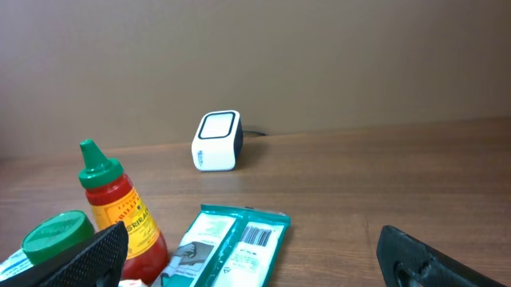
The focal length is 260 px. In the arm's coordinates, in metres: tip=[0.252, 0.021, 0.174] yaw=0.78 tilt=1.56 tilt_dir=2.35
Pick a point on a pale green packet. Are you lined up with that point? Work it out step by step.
Pale green packet: pixel (224, 257)
Where the gripper would land if it went straight down: below the picture
Offset right in the picture ≈ -0.062 m
Offset up in the picture ≈ 0.144 m
Picture right, in the arm's axes = (cos(yaw), sin(yaw)) = (cos(0.78), sin(0.78)) = (0.711, 0.703)
Picture up, in the arm's axes = (-sin(yaw), cos(yaw)) = (-0.703, 0.711)
Move = offset right × picture right + offset up × picture up = -0.062 × (0.711, 0.703) + 0.144 × (-0.703, 0.711) = (-0.145, 0.059) m
Goal = tip + move = (0.252, 0.021) + (-0.145, 0.059) = (0.107, 0.080) m
Length of the move = √((-0.145)² + 0.059²) = 0.157 m
Lined up (within 0.02 m)? 0.157 ≥ 0.02, so no
